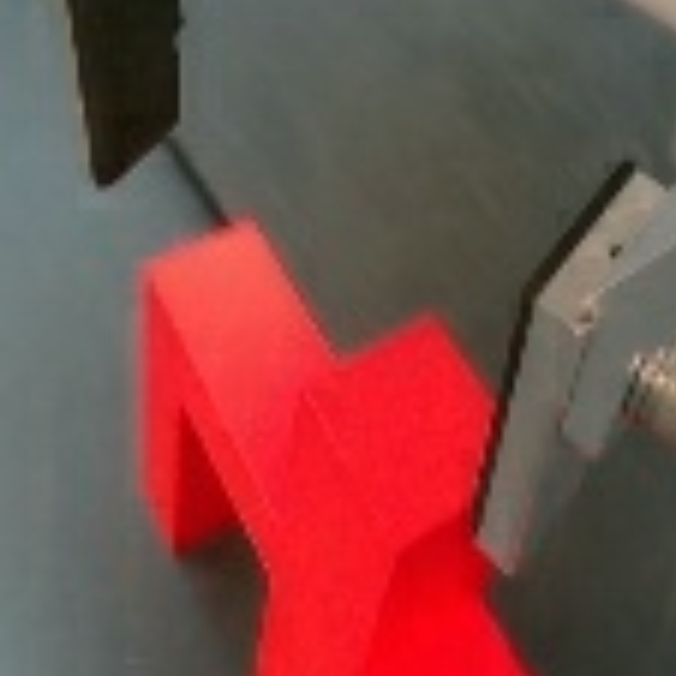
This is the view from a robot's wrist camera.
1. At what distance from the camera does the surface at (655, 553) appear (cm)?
23.8
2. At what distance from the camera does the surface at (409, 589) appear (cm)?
16.2
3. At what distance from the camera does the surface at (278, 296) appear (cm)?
22.4
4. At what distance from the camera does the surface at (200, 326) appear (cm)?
21.4
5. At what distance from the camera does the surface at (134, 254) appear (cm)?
31.7
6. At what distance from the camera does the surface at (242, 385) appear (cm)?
20.7
